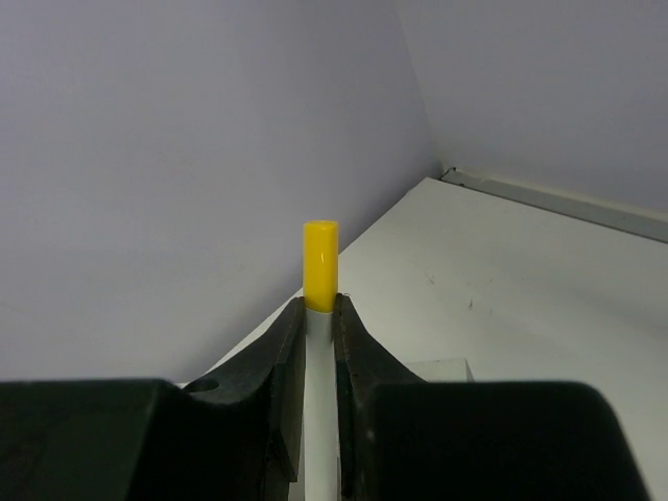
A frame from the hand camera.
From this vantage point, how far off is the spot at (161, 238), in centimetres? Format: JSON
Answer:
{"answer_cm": 39.5}
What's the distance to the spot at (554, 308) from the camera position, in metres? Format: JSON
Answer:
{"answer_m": 0.336}
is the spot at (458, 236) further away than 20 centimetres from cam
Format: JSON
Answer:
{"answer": true}
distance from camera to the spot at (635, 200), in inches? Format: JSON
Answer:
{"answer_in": 15.3}
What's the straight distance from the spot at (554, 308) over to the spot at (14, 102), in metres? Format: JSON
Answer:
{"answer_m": 0.449}
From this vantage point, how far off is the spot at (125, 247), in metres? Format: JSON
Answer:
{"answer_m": 0.380}
